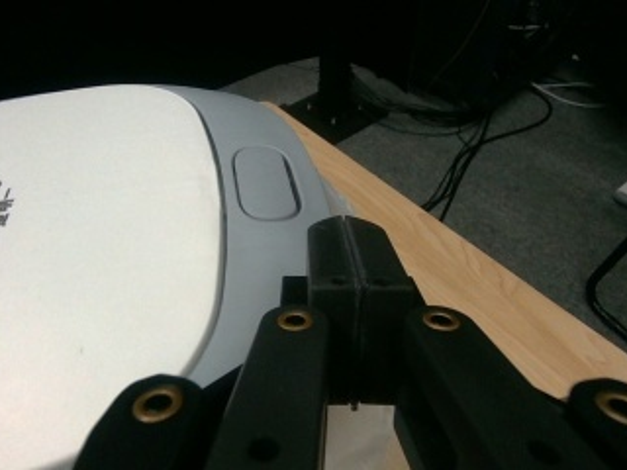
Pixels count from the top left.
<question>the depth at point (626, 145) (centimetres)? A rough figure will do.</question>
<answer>146</answer>
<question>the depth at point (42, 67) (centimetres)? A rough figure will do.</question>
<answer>96</answer>
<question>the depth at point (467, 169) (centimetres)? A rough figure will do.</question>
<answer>141</answer>
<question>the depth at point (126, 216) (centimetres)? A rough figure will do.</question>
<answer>14</answer>
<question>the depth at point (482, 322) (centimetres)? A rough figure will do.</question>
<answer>39</answer>
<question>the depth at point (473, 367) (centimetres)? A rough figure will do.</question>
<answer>6</answer>
